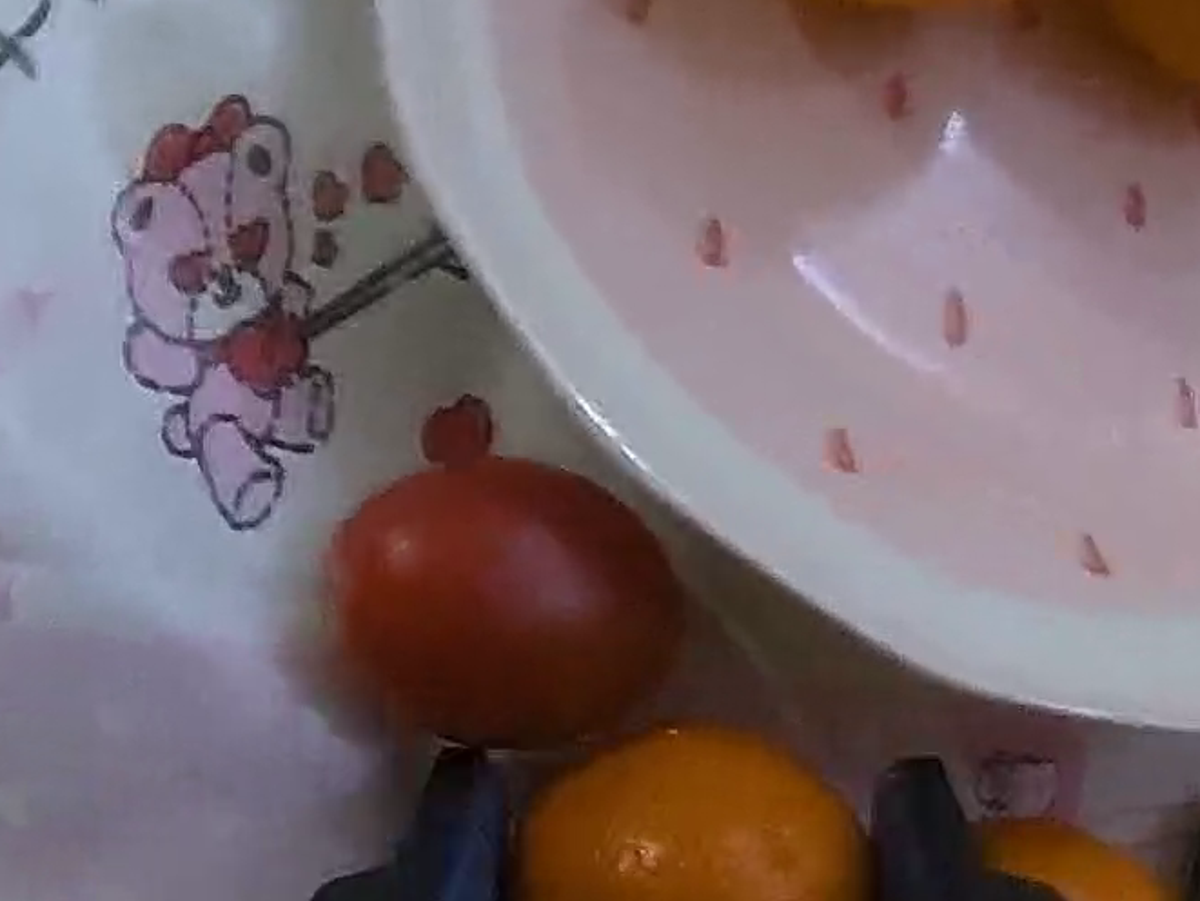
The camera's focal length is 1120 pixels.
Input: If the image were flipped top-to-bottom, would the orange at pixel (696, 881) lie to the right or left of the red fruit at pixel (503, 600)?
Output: right
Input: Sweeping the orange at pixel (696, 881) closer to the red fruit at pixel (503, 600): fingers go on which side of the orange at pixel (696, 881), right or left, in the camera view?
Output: right
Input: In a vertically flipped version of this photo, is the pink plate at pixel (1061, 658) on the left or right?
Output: right
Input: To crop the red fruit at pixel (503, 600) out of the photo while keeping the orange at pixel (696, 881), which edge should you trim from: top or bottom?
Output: top
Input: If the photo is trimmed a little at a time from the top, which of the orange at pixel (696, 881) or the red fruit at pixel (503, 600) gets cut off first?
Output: the red fruit
